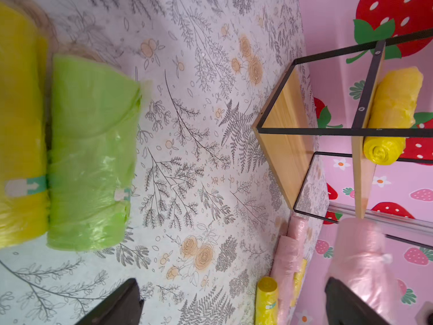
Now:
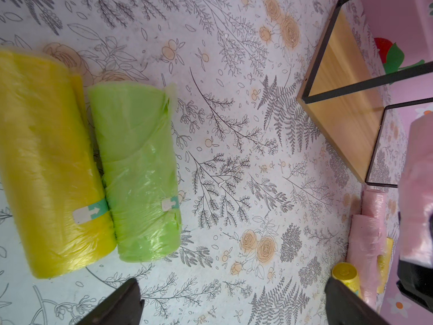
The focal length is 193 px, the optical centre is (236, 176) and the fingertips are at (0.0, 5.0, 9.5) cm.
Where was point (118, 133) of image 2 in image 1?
[82, 111]
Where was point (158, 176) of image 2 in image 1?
[117, 164]
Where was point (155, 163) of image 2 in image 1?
[117, 151]
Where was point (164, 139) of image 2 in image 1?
[130, 130]
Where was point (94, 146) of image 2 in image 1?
[46, 117]
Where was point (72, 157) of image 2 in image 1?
[21, 121]
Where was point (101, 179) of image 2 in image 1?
[47, 154]
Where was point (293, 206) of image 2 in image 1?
[234, 220]
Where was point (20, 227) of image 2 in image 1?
out of view
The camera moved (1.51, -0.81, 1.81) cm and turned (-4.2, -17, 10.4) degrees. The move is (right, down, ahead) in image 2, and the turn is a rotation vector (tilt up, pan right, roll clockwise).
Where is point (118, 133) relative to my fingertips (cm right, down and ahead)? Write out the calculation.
In image 1: (82, 111)
Lens distortion: small
Corrected for the turn = (82, 111) rotated by (4.2, 17, -10.4) degrees = (149, 127)
Disparity in x = 149 − 118 = 31 px
Pixels from centre = 149 − 236 = -87 px
Depth = (focal length × move right − pixels from centre × move ahead) ÷ disparity = (193 × 1.51 − (-87) × 1.81) ÷ 31 = (291.43 − (-157.47)) ÷ 31 = 448.9 ÷ 31 = 14.5 cm
Right of the camera ≈ -8.8 cm
Down from the camera ≈ -3.0 cm
Offset = (right, down, depth) − fingertips = (-8.8, -3.0, 14.5) − (0.0, 5.0, 9.5) = (-8.8, -8.0, 5.0) cm
Would closing now pinch that exact spot? no
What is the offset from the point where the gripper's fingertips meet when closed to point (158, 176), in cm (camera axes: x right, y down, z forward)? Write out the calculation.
In image 1: (117, 164)
Lens distortion: small
Corrected for the turn = (117, 164) rotated by (4.2, 17, -10.4) degrees = (184, 166)
Disparity in x = 184 − 158 = 26 px
Pixels from centre = 184 − 236 = -52 px
Depth = (focal length × move right − pixels from centre × move ahead) ÷ disparity = (193 × 1.51 − (-52) × 1.81) ÷ 26 = (291.43 − (-94.12)) ÷ 26 = 385.55 ÷ 26 = 14.8 cm
Right of the camera = (x − centre x) × depth ÷ focal length = (158 − 236) × 14.8 ÷ 193 = -6.0 cm
Down from the camera = (y − centre y) × depth ÷ focal length = (176 − 176) × 14.8 ÷ 193 = 0.0 cm
Offset = (right, down, depth) − fingertips = (-6.0, 0.0, 14.8) − (0.0, 5.0, 9.5) = (-6.0, -5.0, 5.3) cm
Would closing now pinch that exact spot? no
